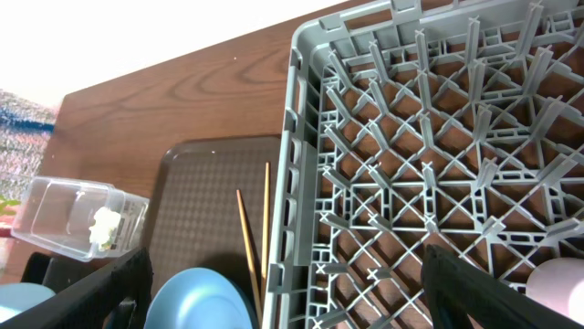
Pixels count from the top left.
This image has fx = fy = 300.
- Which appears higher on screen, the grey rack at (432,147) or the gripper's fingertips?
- the grey rack at (432,147)
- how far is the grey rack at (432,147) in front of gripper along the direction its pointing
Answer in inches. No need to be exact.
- 10 inches
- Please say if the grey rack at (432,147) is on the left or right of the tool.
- right
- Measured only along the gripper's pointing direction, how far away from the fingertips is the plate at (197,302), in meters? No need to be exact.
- 0.25 meters
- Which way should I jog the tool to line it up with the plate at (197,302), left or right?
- left
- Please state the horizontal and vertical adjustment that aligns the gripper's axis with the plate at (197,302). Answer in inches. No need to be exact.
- left 6 inches; down 12 inches
